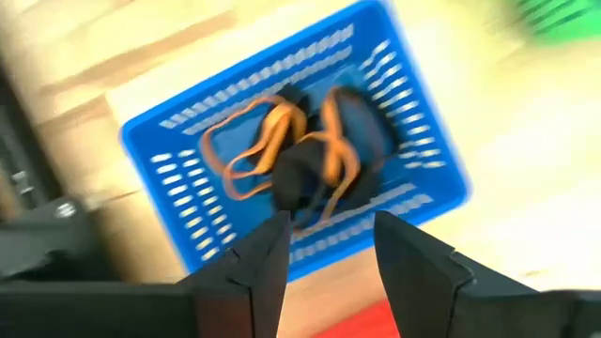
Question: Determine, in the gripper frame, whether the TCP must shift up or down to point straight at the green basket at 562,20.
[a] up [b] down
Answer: [a] up

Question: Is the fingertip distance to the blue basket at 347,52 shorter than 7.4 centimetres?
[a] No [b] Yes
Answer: [a] No

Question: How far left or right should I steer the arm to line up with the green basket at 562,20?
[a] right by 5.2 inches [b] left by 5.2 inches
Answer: [a] right by 5.2 inches

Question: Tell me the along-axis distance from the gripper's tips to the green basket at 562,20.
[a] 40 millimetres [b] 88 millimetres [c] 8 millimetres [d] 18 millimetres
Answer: [b] 88 millimetres

